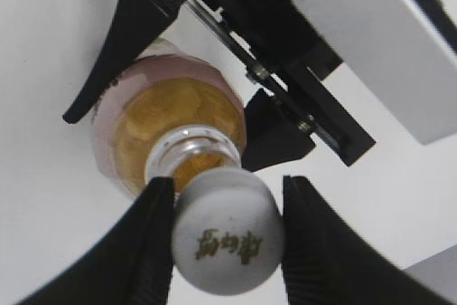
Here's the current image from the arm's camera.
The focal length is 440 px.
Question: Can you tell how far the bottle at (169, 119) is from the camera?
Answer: about 0.150m

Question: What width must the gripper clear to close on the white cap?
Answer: about 0.026m

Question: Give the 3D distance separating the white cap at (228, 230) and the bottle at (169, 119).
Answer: about 0.058m

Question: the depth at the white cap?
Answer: about 0.102m

